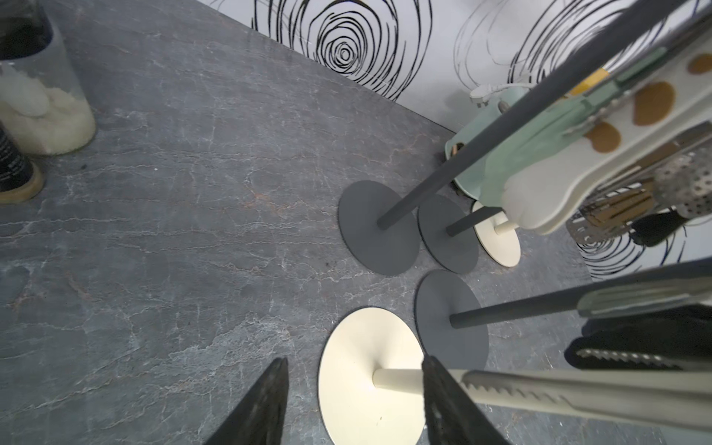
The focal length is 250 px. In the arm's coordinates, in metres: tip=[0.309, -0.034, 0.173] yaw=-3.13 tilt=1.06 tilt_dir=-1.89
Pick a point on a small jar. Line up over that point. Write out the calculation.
Small jar: pixel (60, 135)
Going straight down, the gripper lands at: (261, 368)
Gap right in the image ≈ -0.190 m
Gap up in the image ≈ 0.158 m
Image right, in the arm's axes = (cos(yaw), sin(yaw)) = (cos(-3.13), sin(-3.13)) = (-1.000, -0.012)
Image up, in the arm's axes = (-sin(yaw), cos(yaw)) = (0.012, -1.000)
Move = gap right * image right + gap up * image up = -0.190 * (-1.000, -0.012) + 0.158 * (0.012, -1.000) = (0.192, -0.156) m
Target = tip + move = (0.309, -0.034) + (0.192, -0.156) = (0.501, -0.190) m
Length of the move = sqrt(0.192^2 + (-0.156)^2) = 0.247 m
Lined up to begin with (within 0.02 m)? 0.247 >= 0.02, so no
